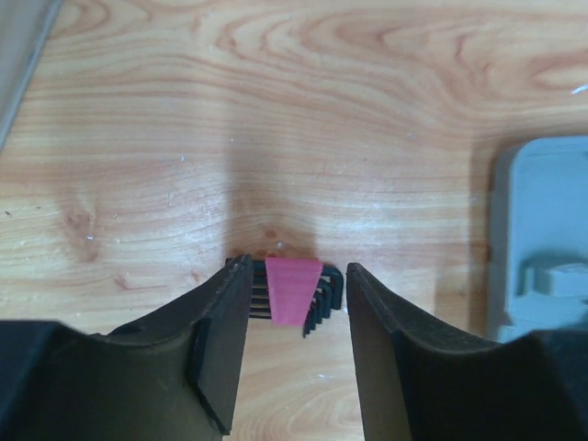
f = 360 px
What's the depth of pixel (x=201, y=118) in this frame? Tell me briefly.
Close to 17.0 cm.
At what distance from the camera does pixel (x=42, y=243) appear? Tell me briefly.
Around 17.1 cm.
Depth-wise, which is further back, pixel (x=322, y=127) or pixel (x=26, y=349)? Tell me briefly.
I'd go with pixel (x=322, y=127).
